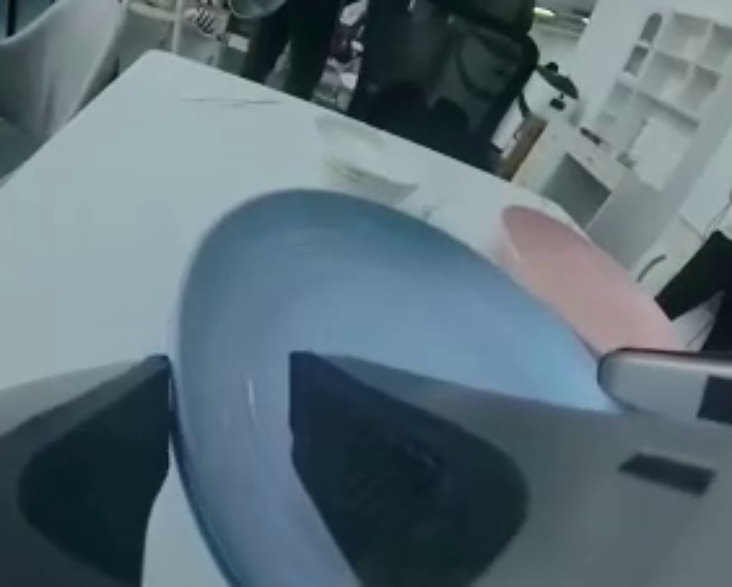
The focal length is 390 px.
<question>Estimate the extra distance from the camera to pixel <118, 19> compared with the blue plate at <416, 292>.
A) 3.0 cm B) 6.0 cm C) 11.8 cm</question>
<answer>C</answer>
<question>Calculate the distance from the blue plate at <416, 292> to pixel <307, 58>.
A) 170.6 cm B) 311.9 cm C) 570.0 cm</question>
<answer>A</answer>
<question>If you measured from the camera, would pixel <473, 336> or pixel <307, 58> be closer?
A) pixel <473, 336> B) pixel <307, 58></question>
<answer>A</answer>
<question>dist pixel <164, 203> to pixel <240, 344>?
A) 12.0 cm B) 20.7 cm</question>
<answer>A</answer>
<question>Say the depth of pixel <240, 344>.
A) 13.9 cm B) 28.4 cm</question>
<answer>A</answer>
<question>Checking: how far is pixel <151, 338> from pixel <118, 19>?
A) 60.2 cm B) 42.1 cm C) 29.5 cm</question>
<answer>B</answer>
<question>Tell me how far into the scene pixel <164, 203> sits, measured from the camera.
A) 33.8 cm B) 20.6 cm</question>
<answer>B</answer>
